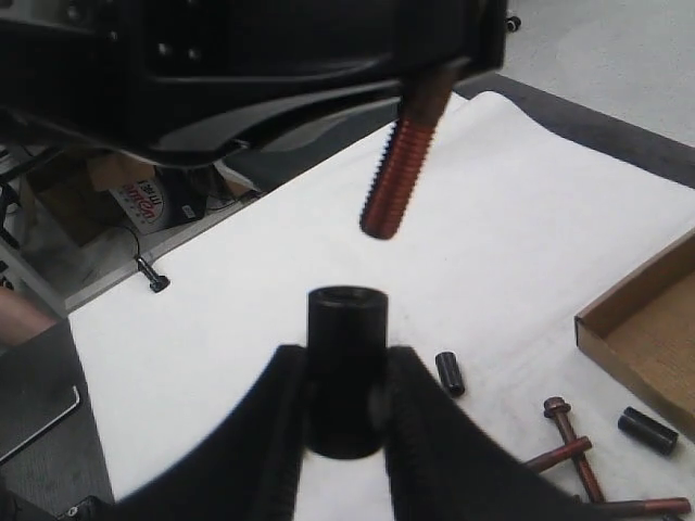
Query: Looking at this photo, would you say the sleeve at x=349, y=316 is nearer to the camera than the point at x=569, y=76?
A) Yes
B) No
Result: A
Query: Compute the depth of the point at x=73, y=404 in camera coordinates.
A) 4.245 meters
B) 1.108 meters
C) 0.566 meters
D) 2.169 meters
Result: C
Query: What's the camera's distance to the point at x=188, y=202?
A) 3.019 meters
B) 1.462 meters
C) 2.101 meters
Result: C
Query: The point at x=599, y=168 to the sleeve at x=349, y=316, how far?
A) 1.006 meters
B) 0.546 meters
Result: B
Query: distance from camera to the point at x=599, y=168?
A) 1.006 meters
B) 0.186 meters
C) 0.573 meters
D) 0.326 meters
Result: C
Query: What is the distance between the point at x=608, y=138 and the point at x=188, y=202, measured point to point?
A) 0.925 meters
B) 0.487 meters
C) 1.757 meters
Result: C
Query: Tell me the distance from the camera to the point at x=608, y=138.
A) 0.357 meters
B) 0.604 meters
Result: B
